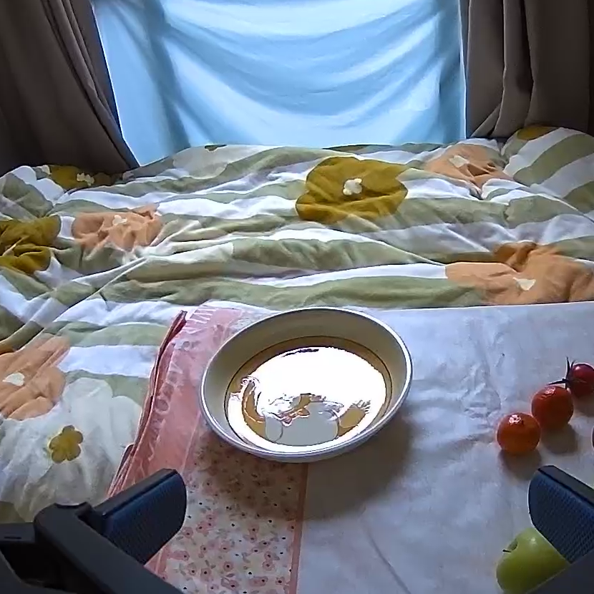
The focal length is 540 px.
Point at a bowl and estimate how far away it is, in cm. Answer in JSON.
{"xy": [299, 386], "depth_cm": 51.9}
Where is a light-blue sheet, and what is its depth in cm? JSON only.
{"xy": [323, 54], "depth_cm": 148.8}
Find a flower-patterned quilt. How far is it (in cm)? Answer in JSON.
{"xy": [5, 399], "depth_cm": 80.9}
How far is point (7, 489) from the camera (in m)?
0.704
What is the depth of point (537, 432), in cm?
43.3
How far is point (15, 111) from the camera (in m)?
1.363
